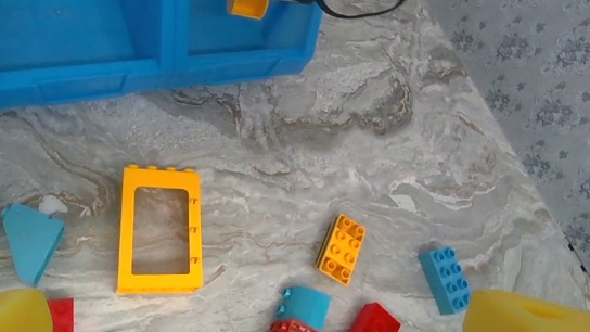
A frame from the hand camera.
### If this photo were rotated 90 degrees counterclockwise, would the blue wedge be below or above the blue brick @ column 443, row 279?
Below

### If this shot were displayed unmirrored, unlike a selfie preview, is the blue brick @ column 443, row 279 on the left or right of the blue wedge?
Right

